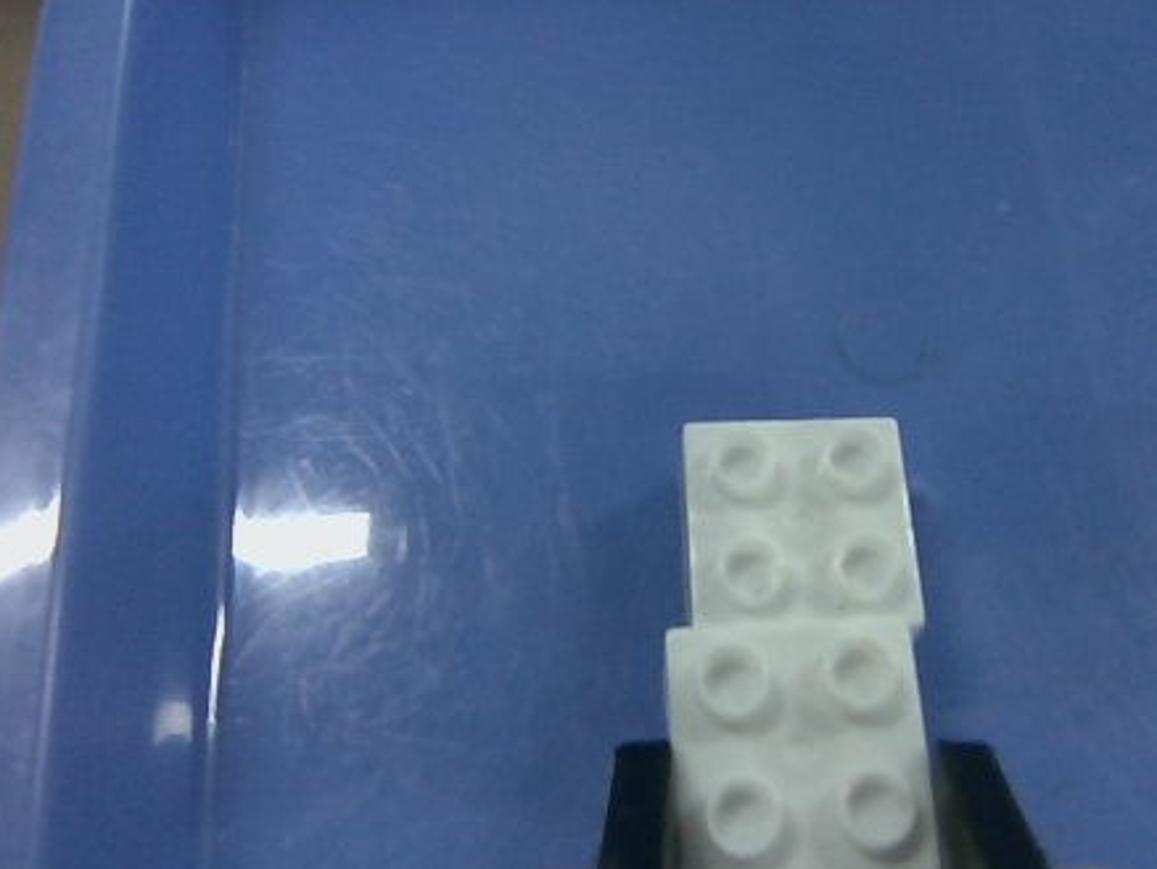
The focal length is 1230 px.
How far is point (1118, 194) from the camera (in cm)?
23.0
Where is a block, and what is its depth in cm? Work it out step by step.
Pixel: (793, 719)
Endpoints: (674, 762), (924, 744)
Apparent size = sqrt((924 - 674)**2 + (762 - 744)**2) = 251 px
Real size ~ 3.1 cm
Depth = focal length * real size / apparent size = 1230 * 3.1 / 251 = 15.2 cm
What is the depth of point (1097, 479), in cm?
20.2
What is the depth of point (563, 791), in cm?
17.5
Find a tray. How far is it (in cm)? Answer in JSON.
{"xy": [516, 112], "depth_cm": 23.3}
